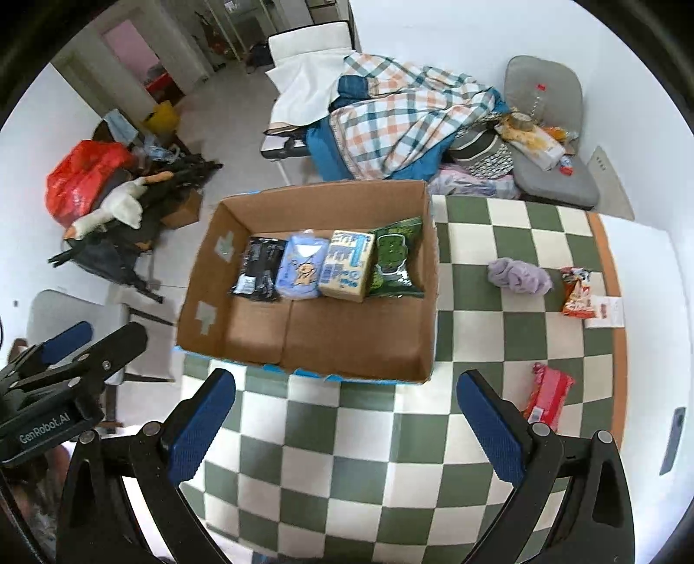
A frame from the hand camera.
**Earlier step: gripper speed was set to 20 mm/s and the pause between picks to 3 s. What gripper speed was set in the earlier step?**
20 mm/s

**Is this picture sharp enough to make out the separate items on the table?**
Yes, the scene is bright and clear enough to tell the items apart.

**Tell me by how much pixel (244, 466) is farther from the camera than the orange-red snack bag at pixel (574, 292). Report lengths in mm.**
62mm.

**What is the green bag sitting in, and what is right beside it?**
The green bag is in the open cardboard box, next to a pale yellow and blue pack.

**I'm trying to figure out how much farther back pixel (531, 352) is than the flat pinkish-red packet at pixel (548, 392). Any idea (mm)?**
47mm.

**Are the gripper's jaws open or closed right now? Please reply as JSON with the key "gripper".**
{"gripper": "open"}

